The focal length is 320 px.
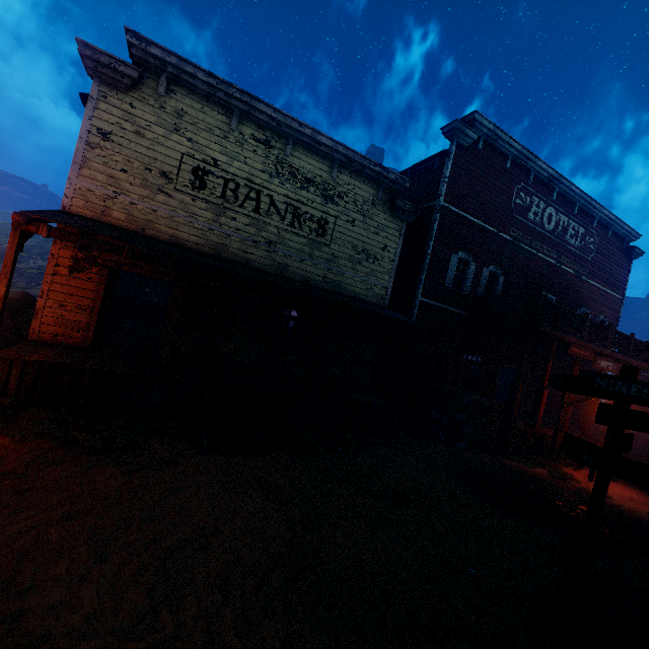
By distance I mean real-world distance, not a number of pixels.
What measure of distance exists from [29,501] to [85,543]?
1.11 m

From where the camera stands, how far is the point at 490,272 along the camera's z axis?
587 inches

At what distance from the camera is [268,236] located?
10.2 metres

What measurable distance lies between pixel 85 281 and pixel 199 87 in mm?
6008

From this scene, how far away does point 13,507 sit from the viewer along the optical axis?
388cm

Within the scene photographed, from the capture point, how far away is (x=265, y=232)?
33.3ft

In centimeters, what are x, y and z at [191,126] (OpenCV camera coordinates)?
(-369, -548, 898)

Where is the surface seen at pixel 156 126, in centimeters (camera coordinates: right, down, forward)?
(-446, -527, 863)

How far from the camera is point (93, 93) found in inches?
314

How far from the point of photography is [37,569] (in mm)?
3188

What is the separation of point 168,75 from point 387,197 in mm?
7515

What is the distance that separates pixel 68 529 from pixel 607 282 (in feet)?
84.0

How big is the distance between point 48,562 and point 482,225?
53.2ft

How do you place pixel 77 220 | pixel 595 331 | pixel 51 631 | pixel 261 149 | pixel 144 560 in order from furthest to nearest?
pixel 595 331 > pixel 261 149 > pixel 77 220 > pixel 144 560 > pixel 51 631

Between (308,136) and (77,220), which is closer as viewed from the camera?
(77,220)

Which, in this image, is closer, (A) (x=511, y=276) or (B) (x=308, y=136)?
(B) (x=308, y=136)

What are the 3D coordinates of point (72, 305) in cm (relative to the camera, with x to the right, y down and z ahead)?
(-637, -47, 820)

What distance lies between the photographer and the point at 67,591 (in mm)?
3041

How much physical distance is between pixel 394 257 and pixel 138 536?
11.0 m

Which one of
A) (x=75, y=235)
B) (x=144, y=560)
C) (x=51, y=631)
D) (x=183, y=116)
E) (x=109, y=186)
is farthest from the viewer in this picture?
(x=183, y=116)

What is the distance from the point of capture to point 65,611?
9.37ft

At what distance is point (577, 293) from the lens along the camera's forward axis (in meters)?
18.0

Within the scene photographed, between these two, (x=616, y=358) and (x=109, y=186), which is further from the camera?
(x=616, y=358)
